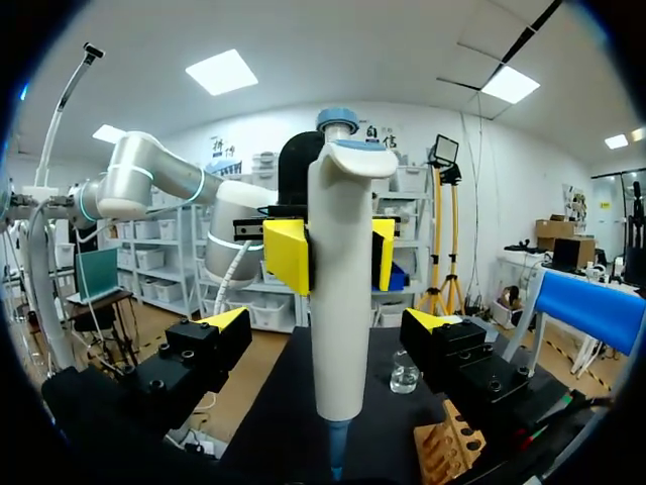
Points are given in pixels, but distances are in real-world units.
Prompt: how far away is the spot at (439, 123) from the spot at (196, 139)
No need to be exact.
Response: 3.3 m

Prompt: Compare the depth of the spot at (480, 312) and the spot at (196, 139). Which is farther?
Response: the spot at (196, 139)

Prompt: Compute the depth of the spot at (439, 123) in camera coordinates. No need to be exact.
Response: 2.1 m

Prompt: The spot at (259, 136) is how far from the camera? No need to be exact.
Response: 2.4 m

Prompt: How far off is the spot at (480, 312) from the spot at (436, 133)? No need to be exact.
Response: 2.3 m

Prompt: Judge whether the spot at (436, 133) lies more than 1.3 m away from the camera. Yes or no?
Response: yes

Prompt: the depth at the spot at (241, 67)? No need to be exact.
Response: 1.4 m

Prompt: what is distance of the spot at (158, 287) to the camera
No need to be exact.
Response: 2.1 m

